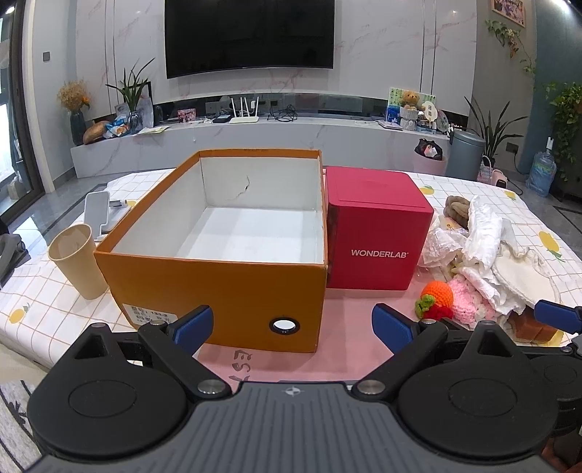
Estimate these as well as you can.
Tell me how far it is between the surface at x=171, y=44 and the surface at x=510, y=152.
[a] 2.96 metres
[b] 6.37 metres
[a]
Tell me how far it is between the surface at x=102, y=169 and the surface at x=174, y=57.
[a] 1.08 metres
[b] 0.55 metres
[a]
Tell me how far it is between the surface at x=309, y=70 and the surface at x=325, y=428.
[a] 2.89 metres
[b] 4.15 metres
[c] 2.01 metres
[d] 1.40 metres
[c]
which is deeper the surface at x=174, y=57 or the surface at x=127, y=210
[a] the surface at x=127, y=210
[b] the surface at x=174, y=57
[b]
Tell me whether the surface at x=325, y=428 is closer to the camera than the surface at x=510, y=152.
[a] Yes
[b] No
[a]
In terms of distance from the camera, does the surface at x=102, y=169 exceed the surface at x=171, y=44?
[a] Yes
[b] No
[a]
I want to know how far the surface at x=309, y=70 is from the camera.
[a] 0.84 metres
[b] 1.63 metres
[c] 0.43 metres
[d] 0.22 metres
[b]
